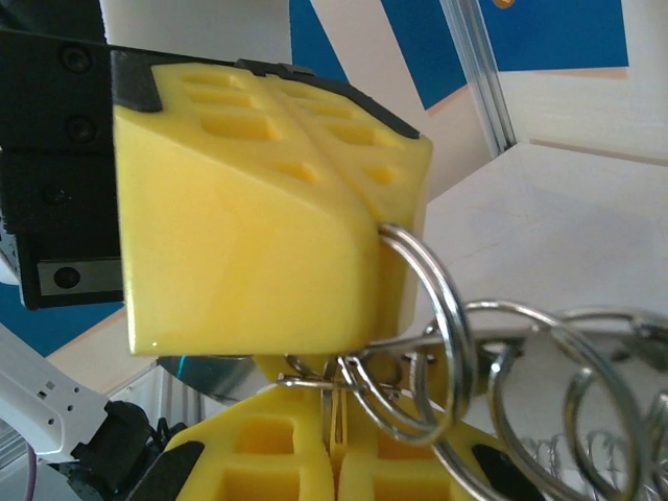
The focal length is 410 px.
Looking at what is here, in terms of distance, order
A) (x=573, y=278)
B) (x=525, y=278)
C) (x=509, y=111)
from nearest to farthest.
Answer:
1. (x=573, y=278)
2. (x=525, y=278)
3. (x=509, y=111)

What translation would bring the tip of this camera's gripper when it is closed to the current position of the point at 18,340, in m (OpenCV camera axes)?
(-0.299, 0.052, 0.291)

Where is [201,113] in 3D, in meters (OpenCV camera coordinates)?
(-0.018, -0.019, 0.056)

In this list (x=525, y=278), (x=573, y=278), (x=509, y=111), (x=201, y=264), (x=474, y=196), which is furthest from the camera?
(x=509, y=111)

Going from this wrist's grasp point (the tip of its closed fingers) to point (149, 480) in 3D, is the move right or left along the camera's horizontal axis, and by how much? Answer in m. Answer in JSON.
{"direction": "left", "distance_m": 0.026}

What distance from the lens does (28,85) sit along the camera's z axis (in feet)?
0.280

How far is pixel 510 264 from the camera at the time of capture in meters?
0.529

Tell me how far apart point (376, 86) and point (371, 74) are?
0.021 m

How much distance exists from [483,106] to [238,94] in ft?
2.671

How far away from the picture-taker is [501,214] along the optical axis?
24.45 inches

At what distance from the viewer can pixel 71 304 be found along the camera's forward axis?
0.109 meters

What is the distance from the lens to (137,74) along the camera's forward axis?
0.064 meters

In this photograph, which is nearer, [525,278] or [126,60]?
[126,60]

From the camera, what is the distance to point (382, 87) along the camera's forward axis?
2.356 feet

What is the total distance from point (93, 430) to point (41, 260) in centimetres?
39.7

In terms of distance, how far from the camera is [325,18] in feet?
2.133

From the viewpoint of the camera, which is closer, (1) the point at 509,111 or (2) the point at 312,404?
(2) the point at 312,404

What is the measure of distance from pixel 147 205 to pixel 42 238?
7.1cm

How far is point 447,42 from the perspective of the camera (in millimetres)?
724

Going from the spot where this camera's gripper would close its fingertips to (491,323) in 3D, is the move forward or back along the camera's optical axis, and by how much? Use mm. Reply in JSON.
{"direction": "forward", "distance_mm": 377}

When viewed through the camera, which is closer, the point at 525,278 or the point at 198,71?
the point at 198,71

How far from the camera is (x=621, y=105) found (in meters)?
0.559

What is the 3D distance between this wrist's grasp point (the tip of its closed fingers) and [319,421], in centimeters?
2.4

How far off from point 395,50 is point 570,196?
0.375 m

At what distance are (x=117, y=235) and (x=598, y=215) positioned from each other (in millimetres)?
577

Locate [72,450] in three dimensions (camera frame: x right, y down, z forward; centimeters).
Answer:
(-25.1, 19.4, 39.3)

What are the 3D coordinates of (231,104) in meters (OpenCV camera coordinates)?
(-0.016, -0.023, 0.064)
